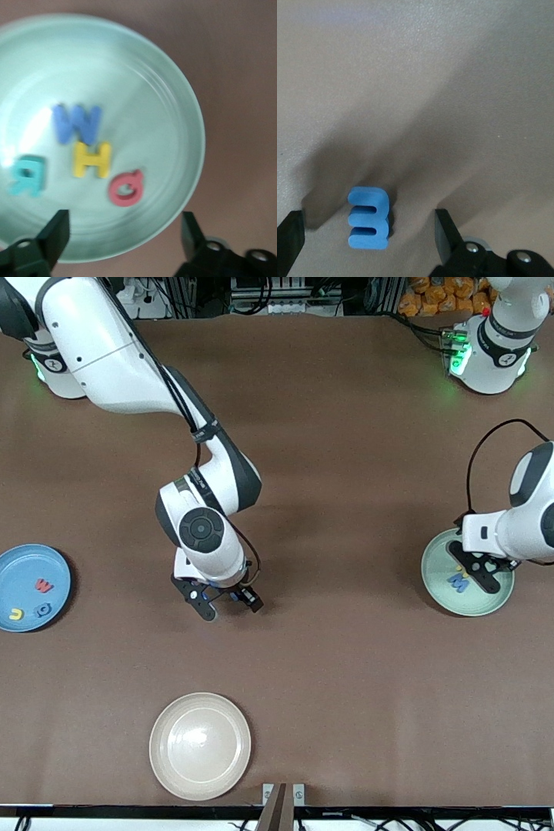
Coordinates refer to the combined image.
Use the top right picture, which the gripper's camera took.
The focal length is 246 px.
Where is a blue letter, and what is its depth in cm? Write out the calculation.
Pixel: (369, 218)
Endpoints: (369, 186), (369, 249)
Size in pixels = 249 - 186 = 63 px
Real size ≈ 3.8 cm
Depth = focal length * real size / size in pixels = 246 * 3.8 / 63 = 14.8 cm
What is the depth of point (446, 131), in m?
0.140
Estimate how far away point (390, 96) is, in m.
0.139
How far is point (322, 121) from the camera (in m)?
0.143
